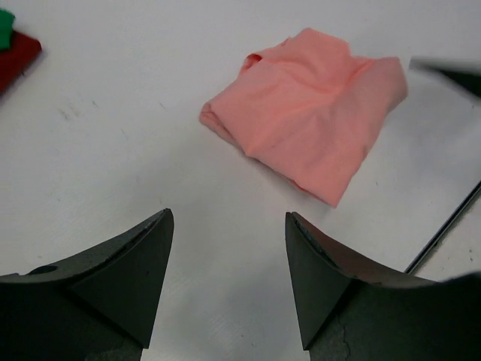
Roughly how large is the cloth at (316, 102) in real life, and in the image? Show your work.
Physical size ≈ 21.7 cm
Opposite edges: (246, 58), (375, 140)
Size in the image = √((375 − 246)² + (140 − 58)²) = 153 px
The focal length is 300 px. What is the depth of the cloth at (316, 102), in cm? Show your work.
Distance = focal length × physical size ÷ size in the image = 300 × 21.7 ÷ 153 = 42.5 cm
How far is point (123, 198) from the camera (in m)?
0.35
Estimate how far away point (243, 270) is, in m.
0.35
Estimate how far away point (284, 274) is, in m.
0.36
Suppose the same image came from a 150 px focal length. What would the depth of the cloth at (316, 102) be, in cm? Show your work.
Distance = focal length × physical size ÷ size in the image = 150 × 21.7 ÷ 153 = 21.3 cm
